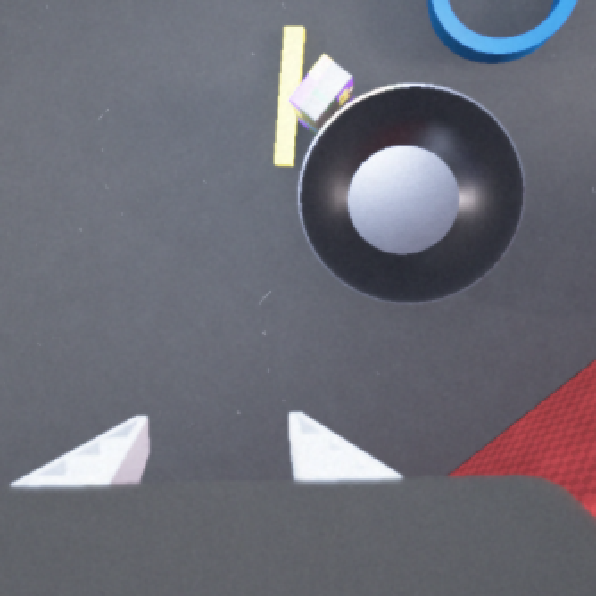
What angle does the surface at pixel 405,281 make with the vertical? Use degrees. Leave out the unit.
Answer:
38
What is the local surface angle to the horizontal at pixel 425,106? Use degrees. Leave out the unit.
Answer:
60
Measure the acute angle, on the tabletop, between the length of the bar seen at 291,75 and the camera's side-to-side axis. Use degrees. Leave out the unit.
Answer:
85
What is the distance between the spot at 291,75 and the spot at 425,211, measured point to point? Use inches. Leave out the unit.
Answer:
6
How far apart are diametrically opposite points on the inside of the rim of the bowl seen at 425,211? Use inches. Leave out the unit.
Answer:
6
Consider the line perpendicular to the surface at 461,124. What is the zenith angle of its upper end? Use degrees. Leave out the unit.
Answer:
57
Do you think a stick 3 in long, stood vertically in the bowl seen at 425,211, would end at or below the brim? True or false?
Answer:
false
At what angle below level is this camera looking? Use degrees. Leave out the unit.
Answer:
81
